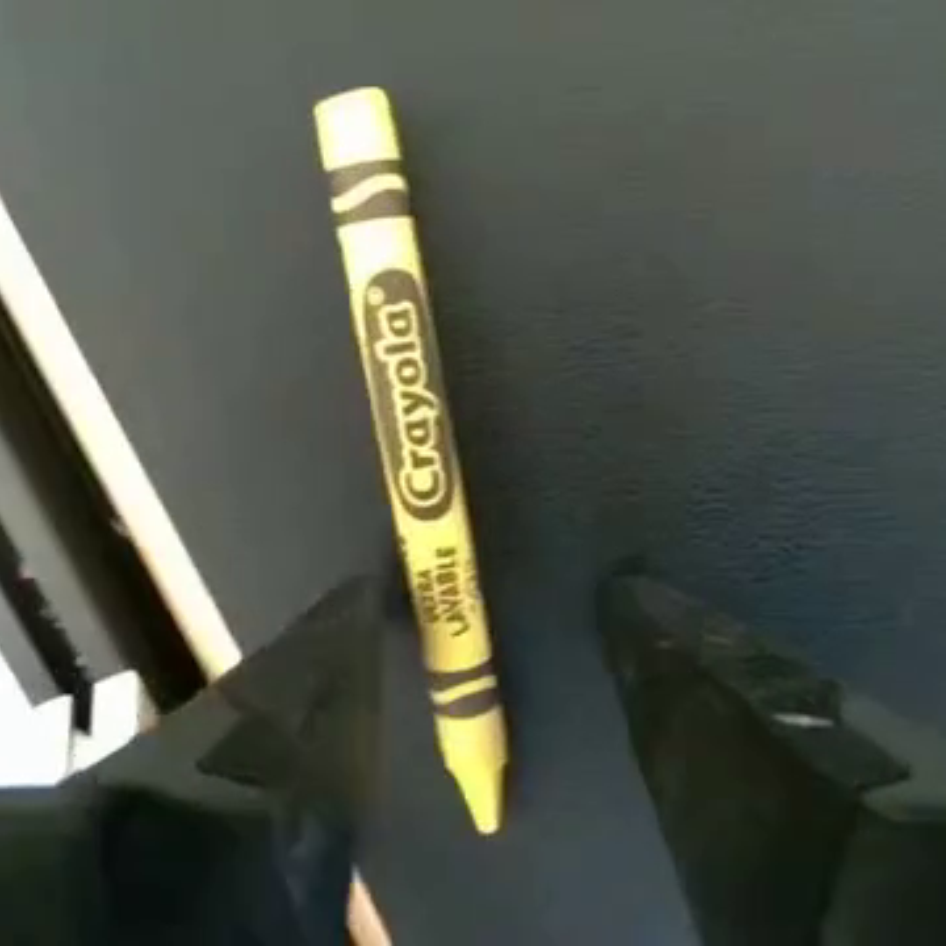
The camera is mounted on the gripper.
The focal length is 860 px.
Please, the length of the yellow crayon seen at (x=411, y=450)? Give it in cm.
9.1
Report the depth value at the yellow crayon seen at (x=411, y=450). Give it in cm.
9.4
